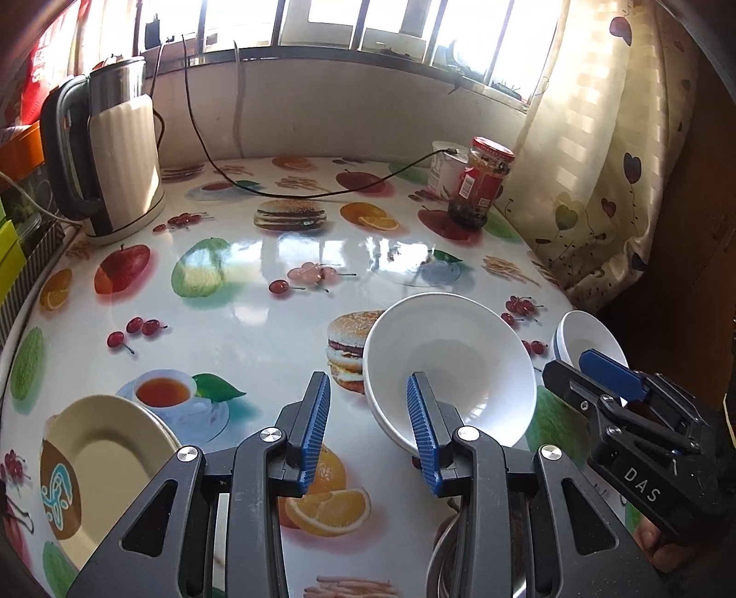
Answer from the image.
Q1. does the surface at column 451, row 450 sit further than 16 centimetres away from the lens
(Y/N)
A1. N

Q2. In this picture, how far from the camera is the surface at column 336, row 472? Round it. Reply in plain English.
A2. 17 centimetres from the camera.

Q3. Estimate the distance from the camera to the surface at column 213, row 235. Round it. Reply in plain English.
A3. It's roughly 29 centimetres from the lens.

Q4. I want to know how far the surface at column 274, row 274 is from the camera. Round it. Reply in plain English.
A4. Depth: 27 centimetres.

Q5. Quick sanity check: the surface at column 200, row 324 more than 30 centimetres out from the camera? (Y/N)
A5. N

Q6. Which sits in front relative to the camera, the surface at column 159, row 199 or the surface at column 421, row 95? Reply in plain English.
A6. The surface at column 159, row 199 is closer.

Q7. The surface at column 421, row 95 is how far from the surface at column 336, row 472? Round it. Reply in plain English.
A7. Close to 59 centimetres.

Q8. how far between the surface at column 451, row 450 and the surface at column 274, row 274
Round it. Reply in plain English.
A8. Close to 24 centimetres.

